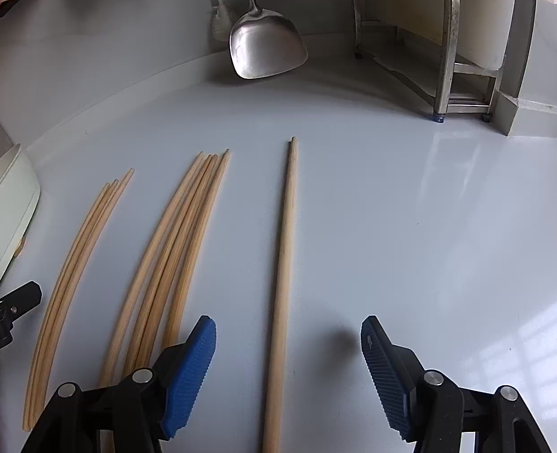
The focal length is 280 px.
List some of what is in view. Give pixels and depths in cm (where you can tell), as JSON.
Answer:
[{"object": "steel spatula", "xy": [265, 46], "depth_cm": 29.1}, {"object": "single chopstick", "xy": [282, 293], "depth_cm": 13.9}, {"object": "steel rack", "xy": [443, 42]}]

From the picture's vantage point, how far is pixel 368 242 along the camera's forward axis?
15.0cm

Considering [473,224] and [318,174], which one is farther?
[318,174]

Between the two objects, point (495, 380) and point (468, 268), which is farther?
point (468, 268)

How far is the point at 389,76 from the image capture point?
0.297m

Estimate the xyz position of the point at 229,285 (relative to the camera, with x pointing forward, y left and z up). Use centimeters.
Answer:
(14.8, 2.7, -3.2)

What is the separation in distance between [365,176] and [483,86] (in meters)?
0.198

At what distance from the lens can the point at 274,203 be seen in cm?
18.1

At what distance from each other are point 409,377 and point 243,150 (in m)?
0.206

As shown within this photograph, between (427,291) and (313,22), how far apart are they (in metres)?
0.403

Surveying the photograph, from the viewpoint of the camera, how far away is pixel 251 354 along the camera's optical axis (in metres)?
0.122

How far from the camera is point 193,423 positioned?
0.103m

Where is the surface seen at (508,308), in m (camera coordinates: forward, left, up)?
(0.108, -0.127, -0.041)

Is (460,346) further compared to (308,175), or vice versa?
(308,175)

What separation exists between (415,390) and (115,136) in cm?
41.1

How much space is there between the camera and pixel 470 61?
17.4 centimetres

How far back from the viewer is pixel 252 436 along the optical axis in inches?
3.80

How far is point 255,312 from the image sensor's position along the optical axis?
136 millimetres
